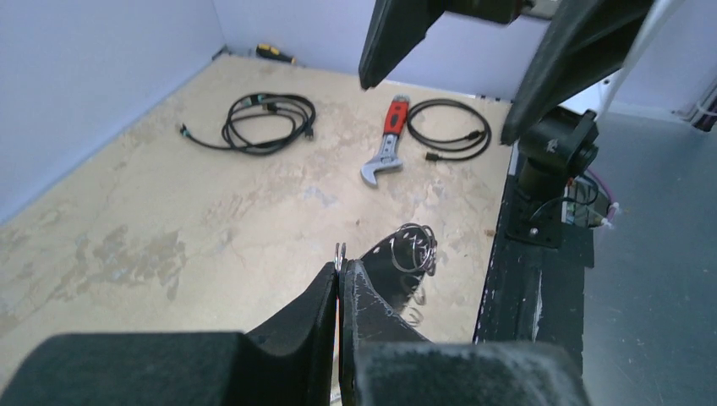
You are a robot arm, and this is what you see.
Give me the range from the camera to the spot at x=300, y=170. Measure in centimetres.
about 60.8 cm
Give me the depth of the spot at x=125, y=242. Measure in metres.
about 0.524 m
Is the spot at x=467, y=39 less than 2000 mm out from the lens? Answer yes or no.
yes
